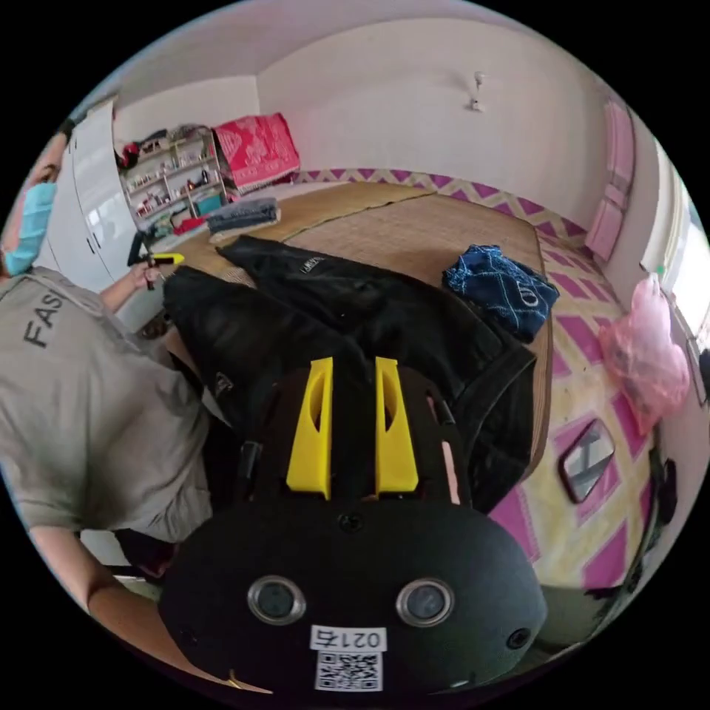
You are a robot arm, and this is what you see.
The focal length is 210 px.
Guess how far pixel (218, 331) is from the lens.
Estimated at 0.458 meters.

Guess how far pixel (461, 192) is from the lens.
Estimated at 1.566 meters.

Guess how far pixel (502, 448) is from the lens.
Estimated at 0.284 meters.

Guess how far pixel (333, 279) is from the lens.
Estimated at 0.563 meters.

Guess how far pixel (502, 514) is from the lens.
Estimated at 0.245 meters.

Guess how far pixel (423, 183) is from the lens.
Estimated at 1.711 meters.

